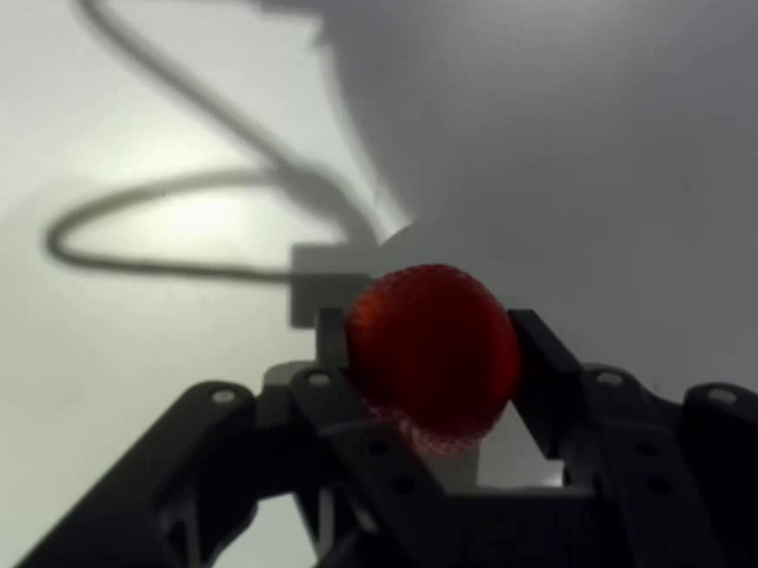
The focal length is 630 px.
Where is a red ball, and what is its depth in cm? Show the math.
Pixel: (434, 354)
Opposite edges: (365, 290), (500, 412)
Span in the image = sqrt((500 - 365)^2 + (412 - 290)^2) = 182 px
Physical span ≈ 4.3 cm
Distance from the camera = focal length * physical span / span in the image = 630 * 4.3 / 182 = 14.9 cm
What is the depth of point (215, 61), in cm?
19.3
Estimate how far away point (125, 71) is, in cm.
19.4
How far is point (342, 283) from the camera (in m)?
0.209
